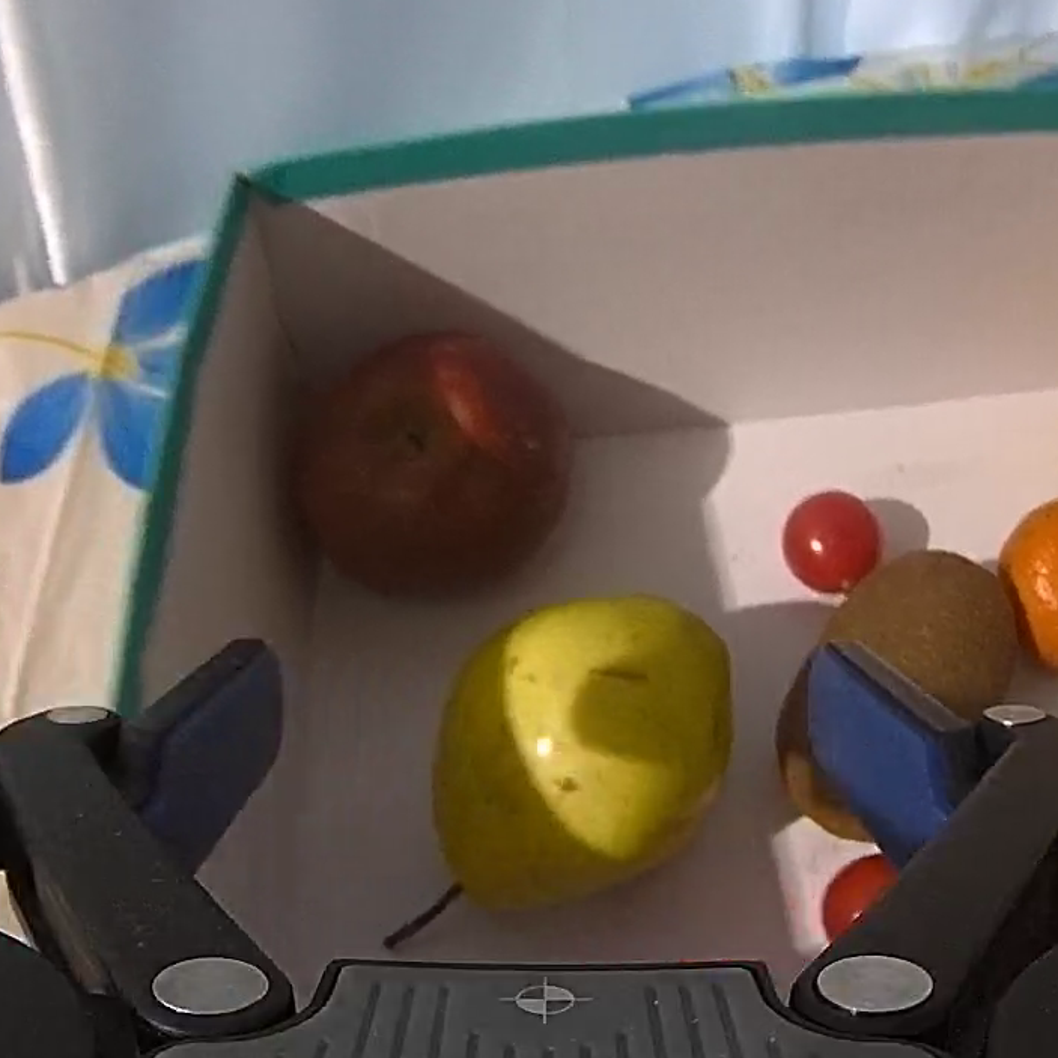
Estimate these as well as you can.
Operator: To crop the kiwi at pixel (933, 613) out of this picture while leaving the dark red apple in, which edge, right or left, should the crop come from?
Robot: Right.
Operator: Which direction of camera yaw, right or left, would take the kiwi farther from the middle of the image?
Robot: Left.
